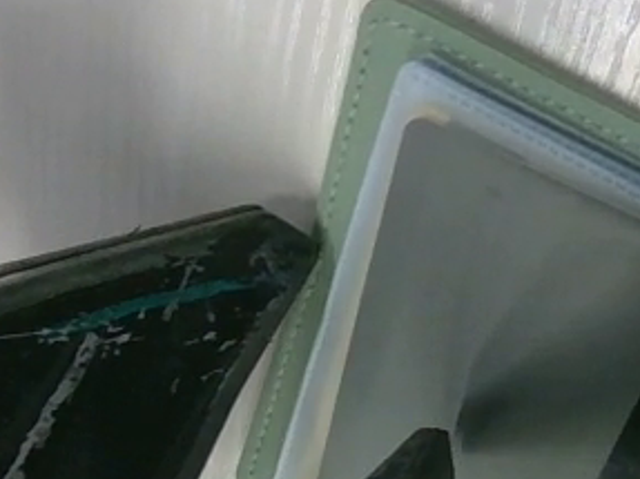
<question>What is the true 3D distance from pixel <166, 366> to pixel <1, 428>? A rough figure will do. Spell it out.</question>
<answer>Twenty-four millimetres.</answer>
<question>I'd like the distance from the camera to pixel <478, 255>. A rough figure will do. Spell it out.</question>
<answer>One hundred fifty millimetres.</answer>
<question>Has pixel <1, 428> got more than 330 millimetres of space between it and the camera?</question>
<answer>No.</answer>
